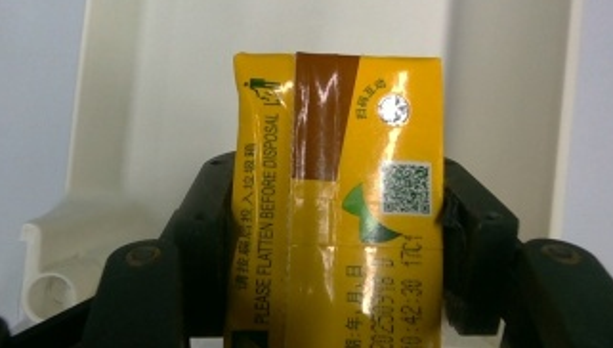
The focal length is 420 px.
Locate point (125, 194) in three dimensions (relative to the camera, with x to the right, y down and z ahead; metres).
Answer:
(-0.097, 0.011, 0.221)

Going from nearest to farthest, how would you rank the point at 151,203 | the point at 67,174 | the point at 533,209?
the point at 533,209 → the point at 67,174 → the point at 151,203

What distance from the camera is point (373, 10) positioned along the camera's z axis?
23.3cm

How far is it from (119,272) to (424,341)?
56 mm

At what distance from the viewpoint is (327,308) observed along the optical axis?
7.8 cm

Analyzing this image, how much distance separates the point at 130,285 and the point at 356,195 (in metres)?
0.042

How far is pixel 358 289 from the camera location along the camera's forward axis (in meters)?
0.079

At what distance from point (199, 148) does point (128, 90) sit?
0.049 metres

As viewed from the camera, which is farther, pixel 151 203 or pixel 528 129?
pixel 151 203

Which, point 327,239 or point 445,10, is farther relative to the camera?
point 445,10

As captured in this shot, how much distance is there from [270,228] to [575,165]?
22.4cm

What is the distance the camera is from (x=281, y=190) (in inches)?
3.18

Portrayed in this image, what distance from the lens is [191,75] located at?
0.227 m

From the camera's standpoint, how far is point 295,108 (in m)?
0.082

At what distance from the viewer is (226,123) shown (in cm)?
22.6

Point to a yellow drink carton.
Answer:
[340, 230]

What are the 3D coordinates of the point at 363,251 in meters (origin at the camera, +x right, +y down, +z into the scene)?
(0.011, 0.015, 0.080)

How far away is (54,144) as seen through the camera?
0.735 ft
